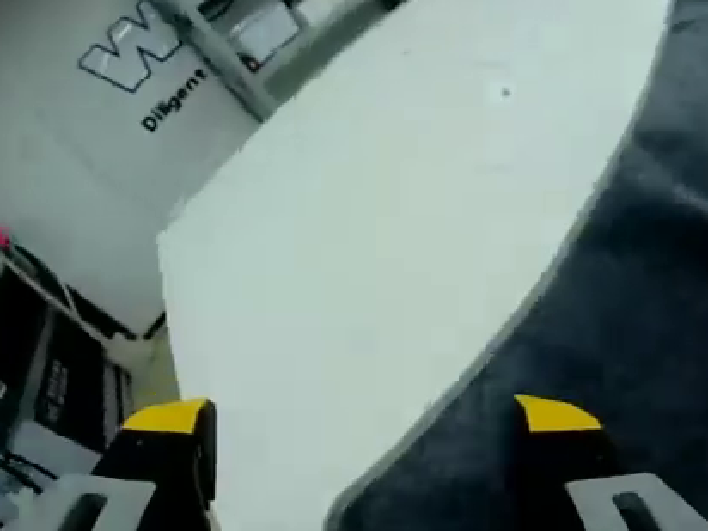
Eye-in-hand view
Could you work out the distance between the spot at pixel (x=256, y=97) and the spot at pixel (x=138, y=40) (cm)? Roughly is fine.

About 110 cm.

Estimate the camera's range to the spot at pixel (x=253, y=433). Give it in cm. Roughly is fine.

About 28 cm.

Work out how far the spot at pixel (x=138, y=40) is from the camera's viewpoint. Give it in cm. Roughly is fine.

About 181 cm.

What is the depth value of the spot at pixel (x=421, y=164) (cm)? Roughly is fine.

About 36 cm.

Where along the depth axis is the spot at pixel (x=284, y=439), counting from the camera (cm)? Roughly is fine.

About 26 cm.

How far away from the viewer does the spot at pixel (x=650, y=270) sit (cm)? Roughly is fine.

About 17 cm.

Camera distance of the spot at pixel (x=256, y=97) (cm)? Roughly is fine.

About 184 cm.

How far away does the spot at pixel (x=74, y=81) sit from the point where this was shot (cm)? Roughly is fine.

About 171 cm.

